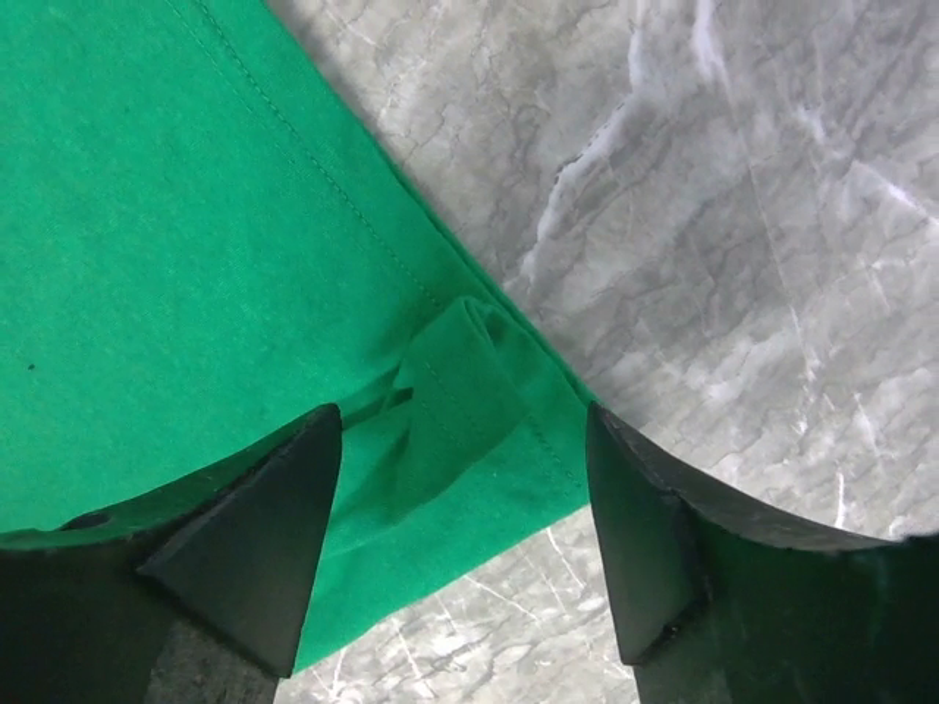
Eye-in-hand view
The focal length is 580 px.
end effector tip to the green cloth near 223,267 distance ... 7.7cm
